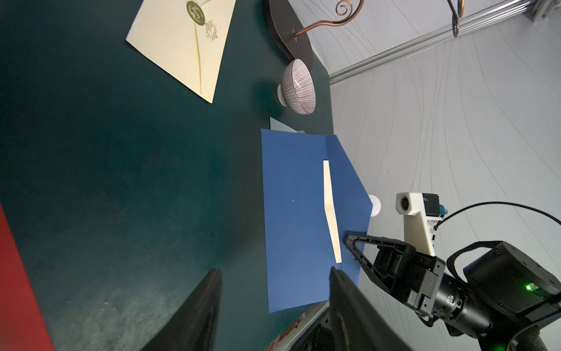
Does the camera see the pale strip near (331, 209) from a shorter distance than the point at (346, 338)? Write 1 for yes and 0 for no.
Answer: 0
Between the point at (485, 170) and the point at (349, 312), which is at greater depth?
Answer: The point at (485, 170) is deeper.
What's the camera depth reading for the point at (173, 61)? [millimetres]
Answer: The camera is 248 millimetres from the point at (173, 61).
